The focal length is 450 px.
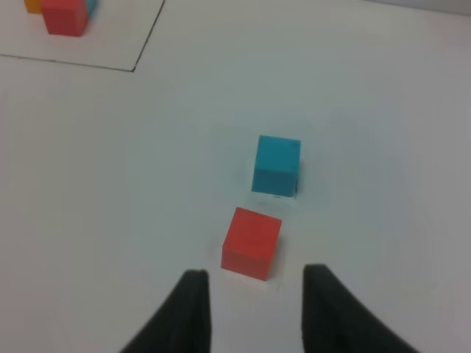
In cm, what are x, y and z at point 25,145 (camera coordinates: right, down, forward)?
(-21.0, -3.2, 45.0)

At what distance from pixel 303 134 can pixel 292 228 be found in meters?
0.124

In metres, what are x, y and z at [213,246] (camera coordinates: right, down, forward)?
(-0.021, 0.062, 0.398)

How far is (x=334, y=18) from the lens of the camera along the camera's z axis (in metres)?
0.635

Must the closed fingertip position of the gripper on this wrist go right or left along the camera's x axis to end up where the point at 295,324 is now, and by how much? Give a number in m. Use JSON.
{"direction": "right", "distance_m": 0.044}

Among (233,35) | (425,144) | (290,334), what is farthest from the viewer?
(233,35)

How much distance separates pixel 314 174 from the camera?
1.504ft

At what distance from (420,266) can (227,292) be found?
0.175m

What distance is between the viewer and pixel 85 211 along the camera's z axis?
0.409 metres

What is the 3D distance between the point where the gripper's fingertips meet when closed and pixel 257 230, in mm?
250

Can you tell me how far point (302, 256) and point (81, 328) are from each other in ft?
0.624

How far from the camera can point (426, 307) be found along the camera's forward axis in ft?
1.249

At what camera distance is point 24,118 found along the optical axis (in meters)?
0.471

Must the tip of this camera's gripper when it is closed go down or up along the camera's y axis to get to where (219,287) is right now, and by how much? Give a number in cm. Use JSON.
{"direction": "down", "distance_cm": 6.2}

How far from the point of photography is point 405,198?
0.450 meters

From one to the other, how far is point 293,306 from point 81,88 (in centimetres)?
33.1

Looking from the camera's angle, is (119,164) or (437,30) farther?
(437,30)

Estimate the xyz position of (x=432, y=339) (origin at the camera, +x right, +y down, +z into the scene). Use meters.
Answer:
(0.157, 0.131, 0.364)

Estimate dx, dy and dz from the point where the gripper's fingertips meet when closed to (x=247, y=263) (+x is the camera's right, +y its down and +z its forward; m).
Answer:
(0.006, 0.041, 0.248)

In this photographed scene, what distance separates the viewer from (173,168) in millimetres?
448

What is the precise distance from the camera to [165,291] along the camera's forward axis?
1.211ft

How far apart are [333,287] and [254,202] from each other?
32.9 centimetres

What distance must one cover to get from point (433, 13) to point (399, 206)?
0.373 meters

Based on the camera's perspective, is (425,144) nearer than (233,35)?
Yes

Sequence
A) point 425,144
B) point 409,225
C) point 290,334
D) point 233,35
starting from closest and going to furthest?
point 290,334
point 409,225
point 425,144
point 233,35

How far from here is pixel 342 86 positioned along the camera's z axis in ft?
1.797

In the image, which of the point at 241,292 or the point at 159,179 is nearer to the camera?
the point at 241,292
